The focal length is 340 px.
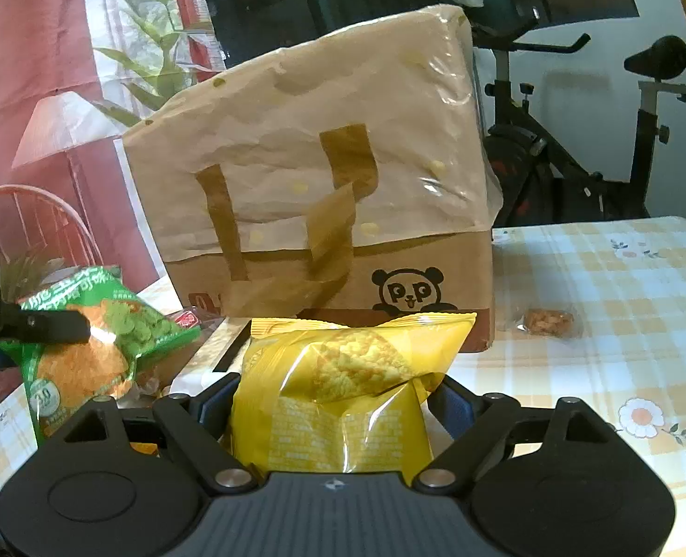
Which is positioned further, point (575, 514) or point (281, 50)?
point (281, 50)

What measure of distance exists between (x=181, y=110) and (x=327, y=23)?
4.501ft

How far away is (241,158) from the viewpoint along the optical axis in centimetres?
21.6

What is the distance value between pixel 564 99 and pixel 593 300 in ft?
4.205

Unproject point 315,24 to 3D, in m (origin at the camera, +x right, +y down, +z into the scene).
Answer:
(-0.113, -1.108, 1.218)

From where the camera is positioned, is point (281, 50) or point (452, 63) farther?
point (281, 50)

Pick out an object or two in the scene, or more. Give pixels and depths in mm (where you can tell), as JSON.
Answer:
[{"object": "paper bag", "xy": [320, 172], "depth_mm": 201}, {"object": "small wrapped snack", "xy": [551, 322], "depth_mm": 206}, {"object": "yellow snack bag", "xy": [348, 381], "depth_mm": 100}, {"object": "exercise bike", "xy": [565, 162], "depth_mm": 944}, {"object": "green bag", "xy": [101, 353]}]

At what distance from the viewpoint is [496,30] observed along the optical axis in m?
1.213

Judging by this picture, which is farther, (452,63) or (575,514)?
(452,63)

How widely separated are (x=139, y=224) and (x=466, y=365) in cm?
64.8

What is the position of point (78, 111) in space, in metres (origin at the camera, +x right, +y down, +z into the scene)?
(-0.488, -0.319, 0.450)

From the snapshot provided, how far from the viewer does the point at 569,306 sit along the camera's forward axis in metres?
0.229

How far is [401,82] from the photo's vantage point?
157 mm

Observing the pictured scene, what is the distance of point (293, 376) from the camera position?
0.099 m

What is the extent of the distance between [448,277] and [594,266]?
0.192 meters

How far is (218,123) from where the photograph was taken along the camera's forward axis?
0.686ft

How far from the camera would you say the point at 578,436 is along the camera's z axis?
6.7 centimetres

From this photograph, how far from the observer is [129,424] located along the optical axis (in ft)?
0.237
